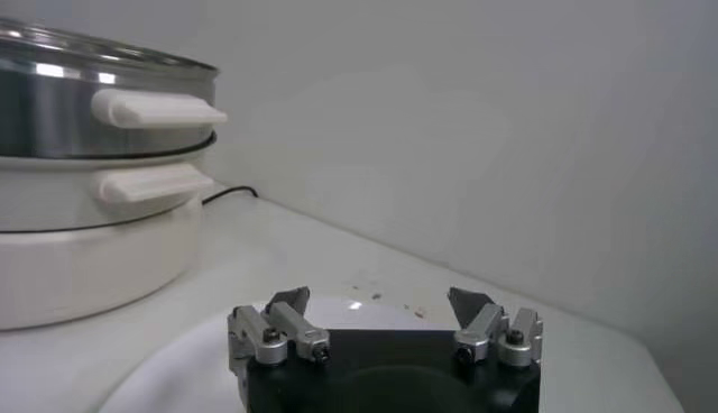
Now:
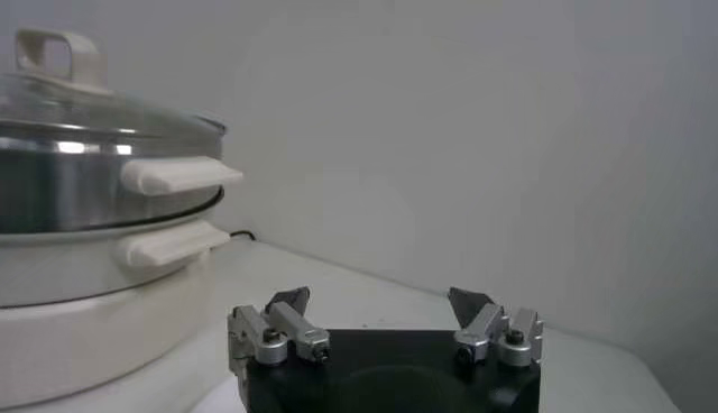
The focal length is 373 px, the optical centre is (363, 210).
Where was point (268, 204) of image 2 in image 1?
[271, 161]
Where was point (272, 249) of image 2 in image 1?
[272, 207]
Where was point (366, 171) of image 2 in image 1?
[370, 130]
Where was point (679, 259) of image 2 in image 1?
[696, 243]
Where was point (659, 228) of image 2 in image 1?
[678, 208]
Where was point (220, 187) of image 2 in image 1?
[212, 133]
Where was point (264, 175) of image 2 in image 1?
[267, 130]
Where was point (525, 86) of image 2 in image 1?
[546, 45]
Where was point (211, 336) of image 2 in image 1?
[197, 283]
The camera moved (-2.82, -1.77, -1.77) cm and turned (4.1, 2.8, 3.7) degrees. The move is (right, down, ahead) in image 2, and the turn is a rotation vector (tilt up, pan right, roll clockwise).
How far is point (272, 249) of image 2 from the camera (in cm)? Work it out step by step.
Same point in image 1: (272, 207)
Lens distortion: small
With the camera's turn undone = (272, 207) rotated by (-4.1, -2.8, -3.7) degrees = (253, 240)
Disparity in x = 253 - 272 = -19 px
Pixels from centre = 253 - 363 = -110 px
Depth = (focal length * move right - pixels from centre * move ahead) / disparity = (373 * (-2.82) - (-110) * (-1.77)) / (-19) = (-1051.86 - 194.7) / (-19) = -1246.56 / (-19) = 65.6 cm
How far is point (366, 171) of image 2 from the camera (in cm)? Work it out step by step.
Same point in image 1: (370, 130)
Lens distortion: small
With the camera's turn undone = (370, 130) rotated by (-4.1, -2.8, -3.7) degrees = (348, 158)
Disparity in x = 348 - 366 = -18 px
Pixels from centre = 348 - 363 = -15 px
Depth = (focal length * move right - pixels from centre * move ahead) / disparity = (373 * (-2.82) - (-15) * (-1.77)) / (-18) = (-1051.86 - 26.55) / (-18) = -1078.41 / (-18) = 59.9 cm
